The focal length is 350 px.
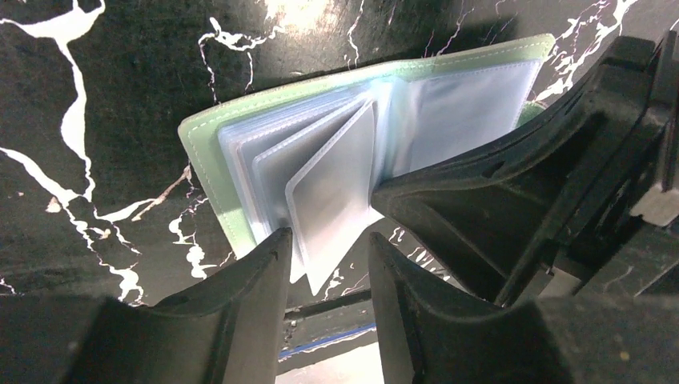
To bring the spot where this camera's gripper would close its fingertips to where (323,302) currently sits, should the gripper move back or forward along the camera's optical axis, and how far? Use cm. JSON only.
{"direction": "forward", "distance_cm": 13.6}

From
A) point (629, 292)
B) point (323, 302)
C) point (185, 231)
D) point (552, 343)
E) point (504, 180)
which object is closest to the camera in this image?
point (552, 343)

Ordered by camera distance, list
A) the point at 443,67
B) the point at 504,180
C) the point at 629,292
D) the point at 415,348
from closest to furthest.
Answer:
the point at 415,348, the point at 629,292, the point at 504,180, the point at 443,67

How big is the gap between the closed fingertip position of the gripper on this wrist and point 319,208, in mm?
15

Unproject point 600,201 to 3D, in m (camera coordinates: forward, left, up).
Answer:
(0.094, -0.073, -0.002)

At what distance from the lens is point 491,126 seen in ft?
0.551

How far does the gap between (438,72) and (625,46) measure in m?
0.059

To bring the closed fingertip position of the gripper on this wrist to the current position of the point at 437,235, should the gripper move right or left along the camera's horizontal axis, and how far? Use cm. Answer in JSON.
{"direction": "right", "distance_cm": 5.2}

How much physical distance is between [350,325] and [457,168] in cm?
25.7

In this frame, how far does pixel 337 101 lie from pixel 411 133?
4.4cm

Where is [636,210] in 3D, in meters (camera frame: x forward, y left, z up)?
(0.074, -0.066, -0.003)

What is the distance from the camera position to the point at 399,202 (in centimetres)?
17.2

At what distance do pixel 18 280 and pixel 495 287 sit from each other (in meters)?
0.203

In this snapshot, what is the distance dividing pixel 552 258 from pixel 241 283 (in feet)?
0.312

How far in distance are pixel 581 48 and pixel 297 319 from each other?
268mm

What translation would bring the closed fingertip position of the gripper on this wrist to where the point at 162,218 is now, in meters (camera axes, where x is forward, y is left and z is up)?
(0.002, 0.073, 0.008)

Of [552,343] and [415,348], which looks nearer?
[552,343]

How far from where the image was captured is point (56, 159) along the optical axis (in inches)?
4.52

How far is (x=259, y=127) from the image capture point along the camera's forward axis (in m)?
0.123

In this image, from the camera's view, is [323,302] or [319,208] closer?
[319,208]

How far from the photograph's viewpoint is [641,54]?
0.097 metres

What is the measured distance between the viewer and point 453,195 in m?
0.146

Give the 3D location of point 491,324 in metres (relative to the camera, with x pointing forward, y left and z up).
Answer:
(0.041, -0.019, -0.015)

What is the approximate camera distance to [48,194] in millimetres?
123

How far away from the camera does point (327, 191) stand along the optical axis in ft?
0.511

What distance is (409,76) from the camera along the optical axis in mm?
137

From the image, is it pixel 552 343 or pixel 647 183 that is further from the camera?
pixel 647 183
